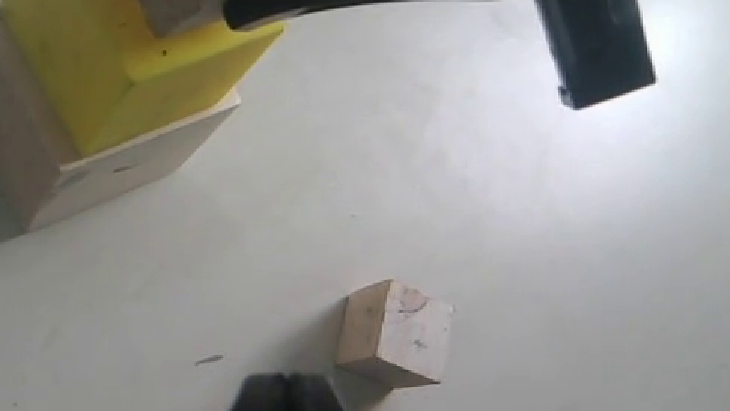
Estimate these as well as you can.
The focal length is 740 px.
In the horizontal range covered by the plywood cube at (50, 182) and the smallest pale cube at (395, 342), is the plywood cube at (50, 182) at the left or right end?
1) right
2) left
2
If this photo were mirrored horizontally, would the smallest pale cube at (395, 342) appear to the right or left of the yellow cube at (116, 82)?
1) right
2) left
2
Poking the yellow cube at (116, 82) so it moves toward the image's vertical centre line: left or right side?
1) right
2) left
2
